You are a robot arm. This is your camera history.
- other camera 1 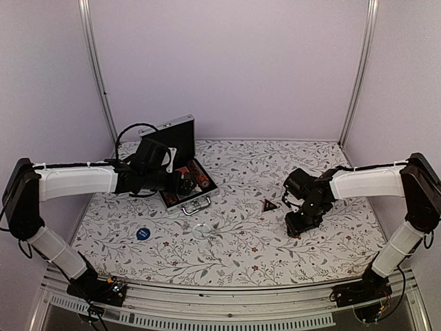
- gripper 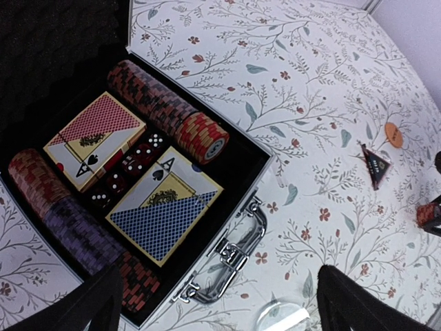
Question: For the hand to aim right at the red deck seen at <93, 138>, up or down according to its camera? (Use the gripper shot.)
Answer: up

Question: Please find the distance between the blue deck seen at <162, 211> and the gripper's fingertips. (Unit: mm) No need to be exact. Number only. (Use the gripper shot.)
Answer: 112

